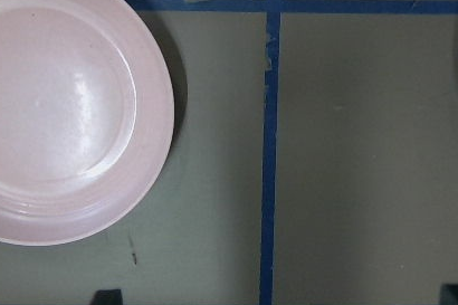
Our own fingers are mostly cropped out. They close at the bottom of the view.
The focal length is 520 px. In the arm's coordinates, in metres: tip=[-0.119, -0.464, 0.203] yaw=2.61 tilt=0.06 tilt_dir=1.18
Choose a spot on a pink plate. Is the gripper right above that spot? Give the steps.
Pink plate: at (27, 91)
Where the gripper would land: (252, 144)
Gap right in the picture ≈ -0.158 m
Gap up in the picture ≈ 0.040 m
Picture right, in the arm's axes = (cos(yaw), sin(yaw)) = (cos(2.61), sin(2.61)) = (-0.862, 0.507)
Picture up, in the arm's axes = (-sin(yaw), cos(yaw)) = (-0.507, -0.862)
Move = gap right × picture right + gap up × picture up = -0.158 × (-0.862, 0.507) + 0.040 × (-0.507, -0.862) = (0.116, -0.115) m
New position = tip + move = (-0.119, -0.464) + (0.116, -0.115) = (-0.003, -0.579) m
Distance to move = √(0.116² + (-0.115)²) = 0.163 m
Lined up (within 0.02 m)? 0.163 ≥ 0.02, so no
